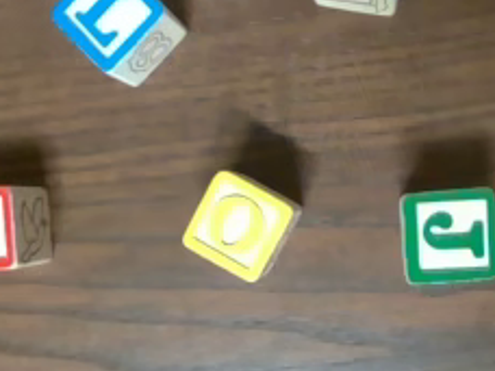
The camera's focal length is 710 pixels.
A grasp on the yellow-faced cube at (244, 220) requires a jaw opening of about 3.1 cm.
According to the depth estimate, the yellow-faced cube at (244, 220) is 24.0 cm from the camera.
